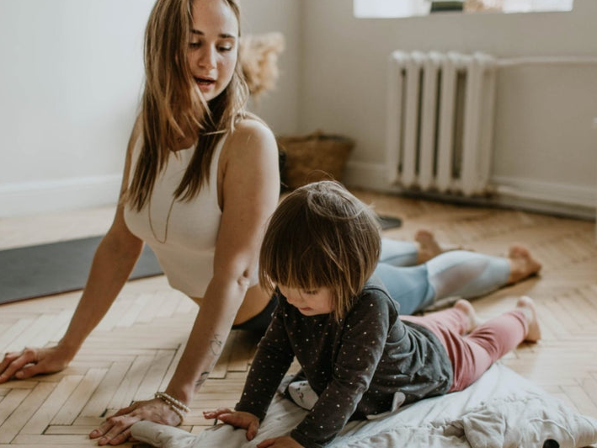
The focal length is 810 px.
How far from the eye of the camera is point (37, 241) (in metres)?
3.22

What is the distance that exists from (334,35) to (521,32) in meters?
1.17

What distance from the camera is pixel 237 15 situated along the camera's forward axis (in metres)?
1.70

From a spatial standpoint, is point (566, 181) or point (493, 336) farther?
point (566, 181)

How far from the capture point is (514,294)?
8.60 feet

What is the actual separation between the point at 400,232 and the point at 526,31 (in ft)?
3.78

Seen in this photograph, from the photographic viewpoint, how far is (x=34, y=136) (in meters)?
3.78

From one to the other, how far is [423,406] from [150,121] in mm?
824

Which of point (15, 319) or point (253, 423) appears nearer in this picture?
point (253, 423)

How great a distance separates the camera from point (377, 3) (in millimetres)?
4522

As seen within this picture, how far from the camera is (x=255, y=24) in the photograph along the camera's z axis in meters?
4.44

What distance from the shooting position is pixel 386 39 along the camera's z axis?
4.32 m

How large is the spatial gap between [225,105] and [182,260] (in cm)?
37

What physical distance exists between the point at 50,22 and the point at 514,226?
2.32 meters

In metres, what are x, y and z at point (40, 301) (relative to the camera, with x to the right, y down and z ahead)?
(-0.80, 0.24, 2.50)

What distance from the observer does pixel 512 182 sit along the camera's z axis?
13.1 ft

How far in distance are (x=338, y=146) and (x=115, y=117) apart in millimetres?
1167

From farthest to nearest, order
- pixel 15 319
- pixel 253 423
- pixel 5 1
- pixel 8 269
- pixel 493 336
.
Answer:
pixel 5 1
pixel 8 269
pixel 15 319
pixel 493 336
pixel 253 423

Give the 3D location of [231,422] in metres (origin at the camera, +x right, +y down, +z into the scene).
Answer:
(-0.13, 0.38, 1.55)

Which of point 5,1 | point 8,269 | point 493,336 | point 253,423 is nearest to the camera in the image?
point 253,423

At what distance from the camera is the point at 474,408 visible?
1.64 metres

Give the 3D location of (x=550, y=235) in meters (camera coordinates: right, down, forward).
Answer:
(1.07, 0.05, 3.44)

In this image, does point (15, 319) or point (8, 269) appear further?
point (8, 269)
